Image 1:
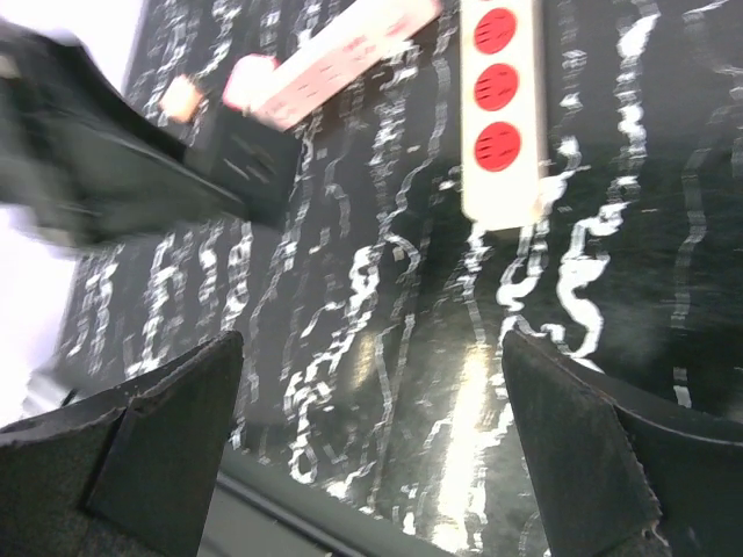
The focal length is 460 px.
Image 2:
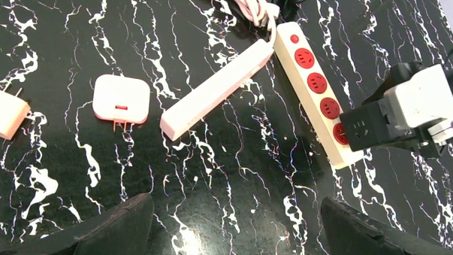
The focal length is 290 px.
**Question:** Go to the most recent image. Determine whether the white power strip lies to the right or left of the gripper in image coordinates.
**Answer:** right

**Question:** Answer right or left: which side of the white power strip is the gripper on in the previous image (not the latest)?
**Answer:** left

